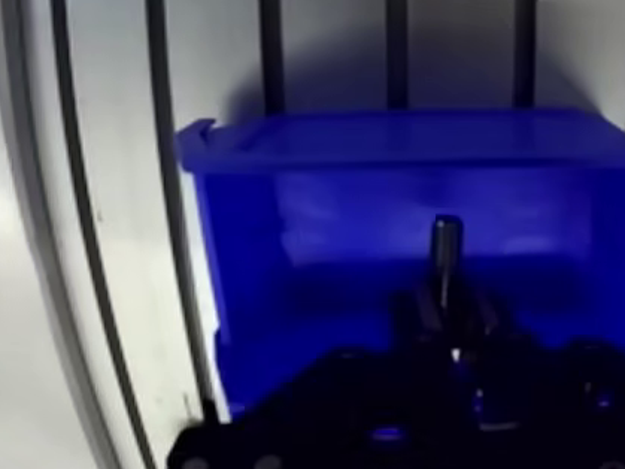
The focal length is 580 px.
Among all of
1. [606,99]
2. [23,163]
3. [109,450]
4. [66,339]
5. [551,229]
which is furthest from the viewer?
[109,450]

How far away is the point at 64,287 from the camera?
0.940 feet

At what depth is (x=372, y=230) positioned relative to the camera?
241mm

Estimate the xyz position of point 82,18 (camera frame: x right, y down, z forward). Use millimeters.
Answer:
(-103, -95, 227)

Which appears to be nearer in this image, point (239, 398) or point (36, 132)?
point (239, 398)

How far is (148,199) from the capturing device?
0.26 m

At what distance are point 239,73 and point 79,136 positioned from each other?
0.295 feet

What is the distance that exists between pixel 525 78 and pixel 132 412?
10.95 inches

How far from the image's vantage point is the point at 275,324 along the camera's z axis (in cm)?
24.1

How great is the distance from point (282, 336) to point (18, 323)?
0.534 ft

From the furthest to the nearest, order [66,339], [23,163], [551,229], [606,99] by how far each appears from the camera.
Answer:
[66,339] > [23,163] > [551,229] > [606,99]

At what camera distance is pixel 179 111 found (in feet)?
0.78

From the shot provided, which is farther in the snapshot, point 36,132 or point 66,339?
point 66,339

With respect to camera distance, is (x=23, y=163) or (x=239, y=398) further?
(x=23, y=163)

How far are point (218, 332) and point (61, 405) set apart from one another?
0.15 metres

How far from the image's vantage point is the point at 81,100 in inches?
9.53

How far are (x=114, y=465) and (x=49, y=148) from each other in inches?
8.08

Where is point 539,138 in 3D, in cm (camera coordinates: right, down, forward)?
(6.9, -3.0, 16.3)

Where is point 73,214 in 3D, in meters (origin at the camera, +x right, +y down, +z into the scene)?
(-0.119, -0.010, 0.268)

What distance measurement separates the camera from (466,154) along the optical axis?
151 millimetres

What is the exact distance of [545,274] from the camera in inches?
9.25

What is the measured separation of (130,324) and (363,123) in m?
0.17

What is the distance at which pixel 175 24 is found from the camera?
0.22 m
